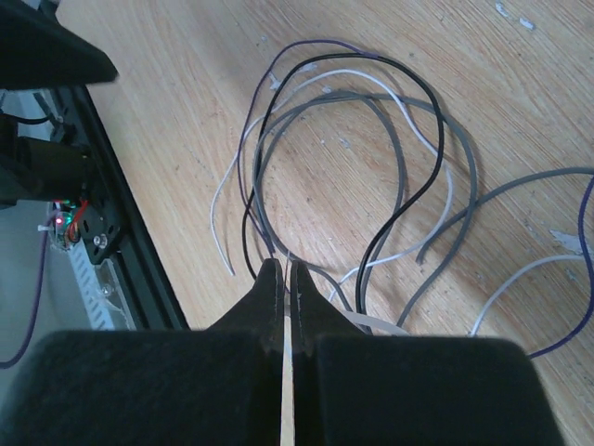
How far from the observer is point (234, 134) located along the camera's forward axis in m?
0.281

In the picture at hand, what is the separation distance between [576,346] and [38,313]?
55.6 cm

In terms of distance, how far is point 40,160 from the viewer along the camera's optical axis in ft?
1.136

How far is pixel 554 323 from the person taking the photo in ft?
0.530

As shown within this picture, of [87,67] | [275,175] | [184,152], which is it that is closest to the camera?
[87,67]

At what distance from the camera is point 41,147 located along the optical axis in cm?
35.1

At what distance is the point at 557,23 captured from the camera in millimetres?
166

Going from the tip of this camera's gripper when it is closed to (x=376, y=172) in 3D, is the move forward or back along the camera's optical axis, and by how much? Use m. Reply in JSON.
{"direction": "forward", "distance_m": 0.065}

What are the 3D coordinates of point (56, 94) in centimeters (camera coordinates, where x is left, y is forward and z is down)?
(30.2, 44.8, -16.3)

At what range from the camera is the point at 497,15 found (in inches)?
7.11

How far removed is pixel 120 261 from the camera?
0.364m

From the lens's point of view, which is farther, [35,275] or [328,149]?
[35,275]

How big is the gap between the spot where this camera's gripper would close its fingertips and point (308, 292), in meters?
0.043

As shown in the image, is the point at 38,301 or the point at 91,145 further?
the point at 38,301

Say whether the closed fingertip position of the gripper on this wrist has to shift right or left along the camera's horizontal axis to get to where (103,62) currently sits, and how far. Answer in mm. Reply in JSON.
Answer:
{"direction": "left", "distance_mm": 81}

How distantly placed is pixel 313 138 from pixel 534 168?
127mm

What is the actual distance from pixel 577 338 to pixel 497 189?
2.91 inches

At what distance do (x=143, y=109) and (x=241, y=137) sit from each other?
0.465 feet

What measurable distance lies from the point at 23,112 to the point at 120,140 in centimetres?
20.9

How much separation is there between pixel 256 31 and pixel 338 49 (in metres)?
0.078

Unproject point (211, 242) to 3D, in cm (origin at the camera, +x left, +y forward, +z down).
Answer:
(7.0, 29.1, 1.4)

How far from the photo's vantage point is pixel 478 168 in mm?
183

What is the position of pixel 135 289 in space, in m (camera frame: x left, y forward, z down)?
(0.157, 0.347, 0.061)

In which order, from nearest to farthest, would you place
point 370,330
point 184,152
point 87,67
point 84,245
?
1. point 87,67
2. point 370,330
3. point 184,152
4. point 84,245

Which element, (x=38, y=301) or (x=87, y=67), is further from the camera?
(x=38, y=301)

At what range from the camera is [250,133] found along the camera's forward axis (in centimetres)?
27.2

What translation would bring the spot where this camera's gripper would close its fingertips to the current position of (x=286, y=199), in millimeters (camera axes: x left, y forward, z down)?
(3, 101, -36)
